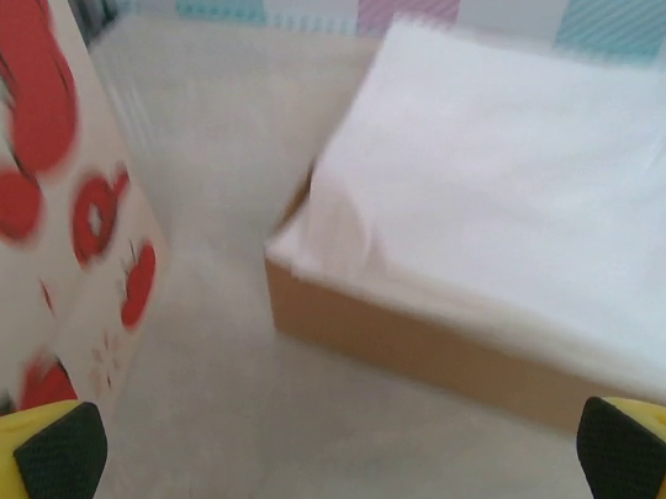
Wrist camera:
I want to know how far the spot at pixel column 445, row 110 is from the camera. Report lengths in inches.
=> Roughly 9.4 inches.
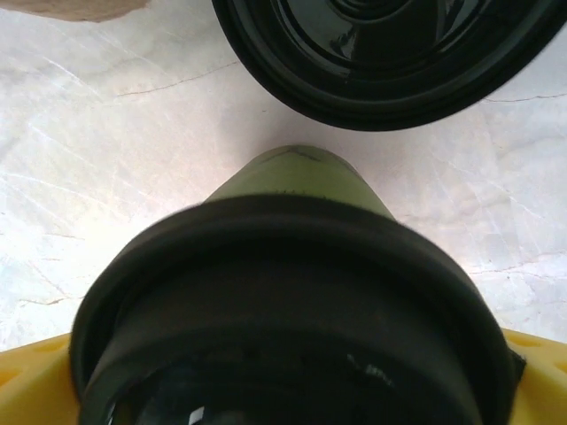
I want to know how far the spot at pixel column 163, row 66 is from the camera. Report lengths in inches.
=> Roughly 5.9 inches.
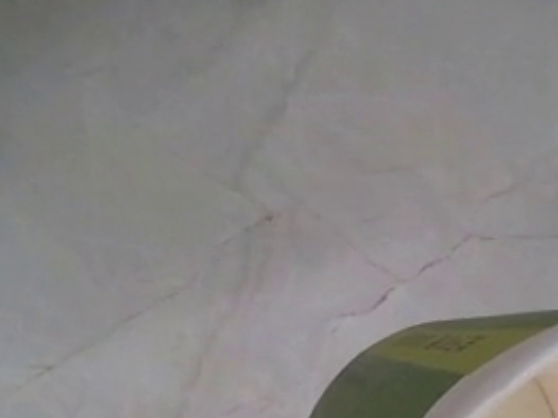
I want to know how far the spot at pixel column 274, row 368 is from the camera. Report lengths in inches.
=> Roughly 12.2 inches.
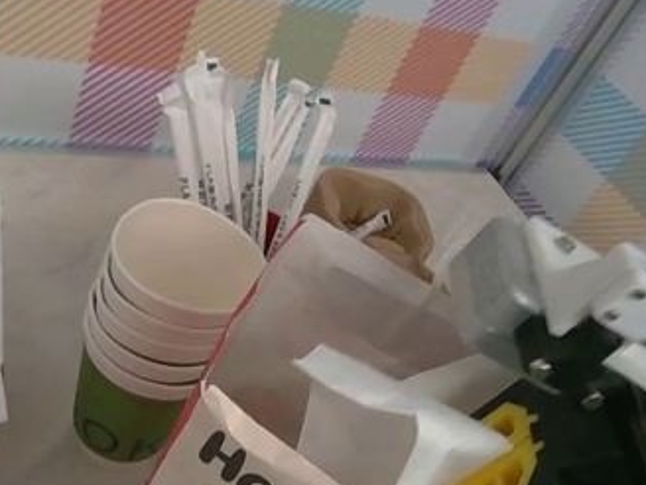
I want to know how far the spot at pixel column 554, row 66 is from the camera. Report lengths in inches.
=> Roughly 39.3 inches.
